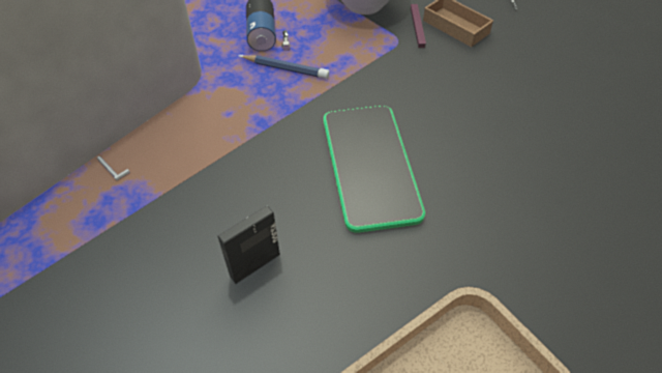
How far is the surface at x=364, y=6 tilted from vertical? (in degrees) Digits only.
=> 34
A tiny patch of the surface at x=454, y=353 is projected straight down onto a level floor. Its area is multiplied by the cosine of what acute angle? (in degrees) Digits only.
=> 0
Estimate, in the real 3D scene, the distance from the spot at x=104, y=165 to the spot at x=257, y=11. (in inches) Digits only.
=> 9.5
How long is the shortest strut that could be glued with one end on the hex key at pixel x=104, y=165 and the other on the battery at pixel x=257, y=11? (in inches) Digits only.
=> 7.9
